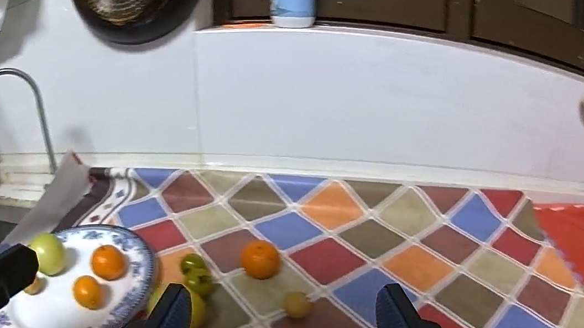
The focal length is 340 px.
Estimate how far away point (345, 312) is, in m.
0.319
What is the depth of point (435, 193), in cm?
46.8
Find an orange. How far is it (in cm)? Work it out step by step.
Position in the image: (261, 260)
Opposite edges: (240, 259), (279, 259)
Size in pixels = 279 - 240 = 39 px
True size ≈ 4.1 cm
Depth = focal length × true size / size in pixels = 340 × 4.1 / 39 = 35.7 cm
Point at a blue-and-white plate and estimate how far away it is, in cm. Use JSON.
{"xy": [46, 323], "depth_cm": 27.1}
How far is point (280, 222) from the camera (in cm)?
46.0
